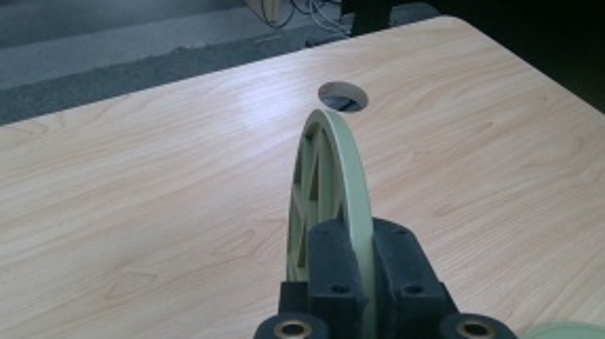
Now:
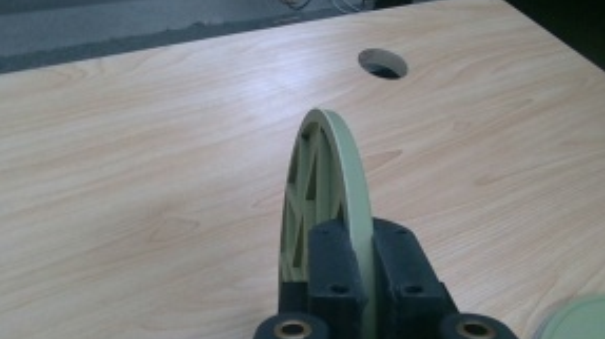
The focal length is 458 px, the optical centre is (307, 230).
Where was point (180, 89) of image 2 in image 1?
[140, 138]
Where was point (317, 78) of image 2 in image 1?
[277, 117]
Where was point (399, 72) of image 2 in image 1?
[360, 103]
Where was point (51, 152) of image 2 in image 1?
[12, 212]
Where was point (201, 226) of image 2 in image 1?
[159, 278]
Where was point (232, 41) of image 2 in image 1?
[193, 84]
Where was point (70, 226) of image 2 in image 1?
[30, 287]
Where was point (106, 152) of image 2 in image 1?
[66, 209]
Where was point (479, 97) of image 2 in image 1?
[439, 125]
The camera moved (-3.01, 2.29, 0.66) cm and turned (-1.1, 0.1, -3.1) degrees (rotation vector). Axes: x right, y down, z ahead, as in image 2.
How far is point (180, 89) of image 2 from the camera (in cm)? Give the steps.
Same point in image 1: (140, 138)
Lens distortion: small
Without the rotation = (140, 138) rotated by (1.1, -0.1, 3.1) degrees = (144, 120)
Parallax in x = 144 - 180 = -36 px
Pixels from centre = 144 - 307 = -163 px
Depth = (focal length × move right - pixels from centre × move ahead) / parallax = (458 × (-3.01) - (-163) × 0.66) / (-36) = (-1378.58 - (-107.58)) / (-36) = -1271 / (-36) = 35.3 cm
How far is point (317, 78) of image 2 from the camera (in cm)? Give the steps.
Same point in image 1: (277, 117)
Lens distortion: small
Without the rotation = (277, 117) rotated by (1.1, -0.1, 3.1) degrees = (282, 106)
Parallax in x = 282 - 317 = -35 px
Pixels from centre = 282 - 307 = -25 px
Depth = (focal length × move right - pixels from centre × move ahead) / parallax = (458 × (-3.01) - (-25) × 0.66) / (-35) = (-1378.58 - (-16.5)) / (-35) = -1362.08 / (-35) = 38.9 cm
